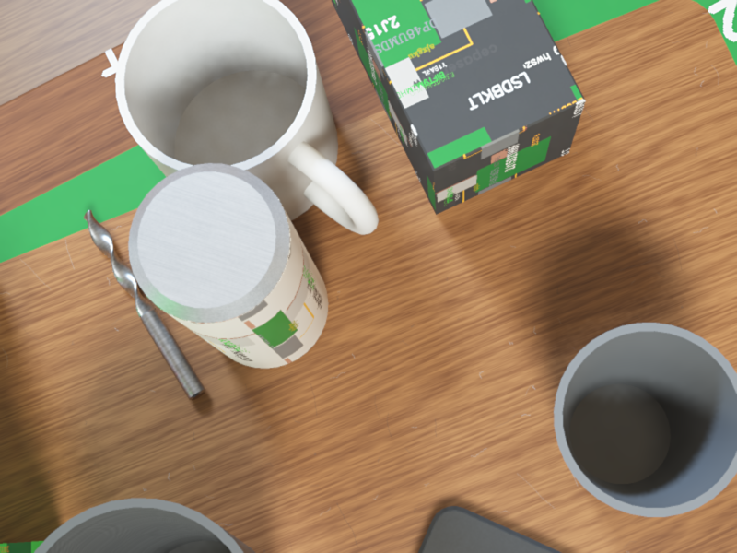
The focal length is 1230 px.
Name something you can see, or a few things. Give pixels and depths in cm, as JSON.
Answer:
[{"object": "can", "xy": [228, 264], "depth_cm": 39.5}, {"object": "cup", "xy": [649, 419], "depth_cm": 50.5}, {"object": "mug", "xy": [238, 101], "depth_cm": 54.2}]

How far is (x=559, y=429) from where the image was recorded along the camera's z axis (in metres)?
0.426

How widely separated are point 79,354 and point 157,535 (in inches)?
3.89

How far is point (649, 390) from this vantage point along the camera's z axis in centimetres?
50.3

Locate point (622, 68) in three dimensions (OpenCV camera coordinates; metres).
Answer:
(0.111, -0.091, 0.538)

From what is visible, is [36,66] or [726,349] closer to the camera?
[726,349]

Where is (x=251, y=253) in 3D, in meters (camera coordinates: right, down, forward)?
(-0.038, -0.007, 0.395)

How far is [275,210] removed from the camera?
0.399 metres

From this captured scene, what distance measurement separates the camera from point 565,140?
0.508m

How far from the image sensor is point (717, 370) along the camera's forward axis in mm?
432

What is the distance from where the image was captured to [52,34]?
131.0 centimetres

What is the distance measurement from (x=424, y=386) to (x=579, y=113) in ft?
0.426

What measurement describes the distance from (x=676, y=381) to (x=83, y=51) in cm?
97.3

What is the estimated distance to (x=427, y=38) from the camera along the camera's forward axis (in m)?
0.473

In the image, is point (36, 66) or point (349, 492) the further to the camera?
point (36, 66)

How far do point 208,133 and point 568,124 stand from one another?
0.158 metres

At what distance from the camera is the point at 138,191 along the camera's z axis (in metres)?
0.542
